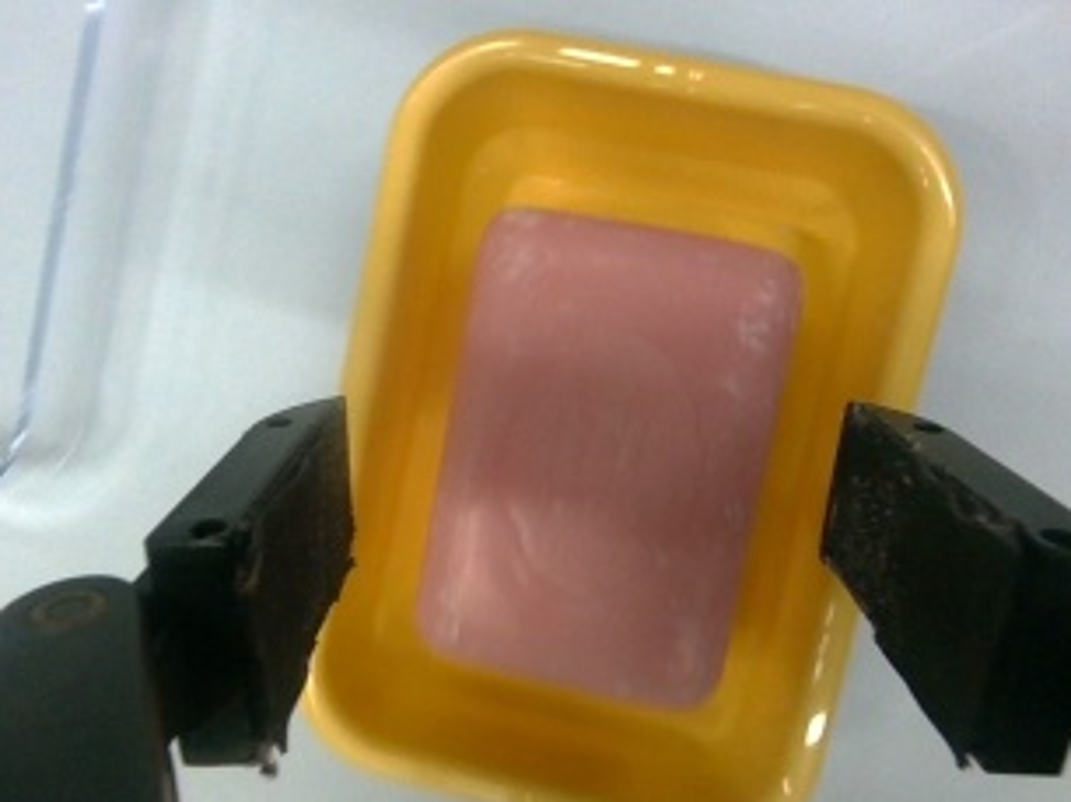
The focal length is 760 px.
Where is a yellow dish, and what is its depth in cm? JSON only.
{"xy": [649, 89], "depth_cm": 12.0}
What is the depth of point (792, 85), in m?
0.117
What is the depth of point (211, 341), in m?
0.168
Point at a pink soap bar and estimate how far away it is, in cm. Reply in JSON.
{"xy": [614, 457], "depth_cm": 11.9}
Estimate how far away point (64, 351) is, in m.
0.172
